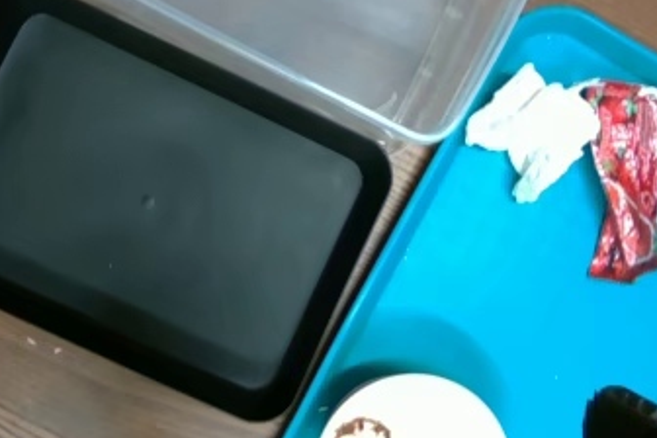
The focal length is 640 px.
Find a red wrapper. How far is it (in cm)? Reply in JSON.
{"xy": [630, 147], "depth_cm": 42.3}
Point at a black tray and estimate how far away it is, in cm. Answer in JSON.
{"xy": [128, 196], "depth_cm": 41.3}
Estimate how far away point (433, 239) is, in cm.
42.9
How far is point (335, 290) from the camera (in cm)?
41.6
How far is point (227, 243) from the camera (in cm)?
41.7
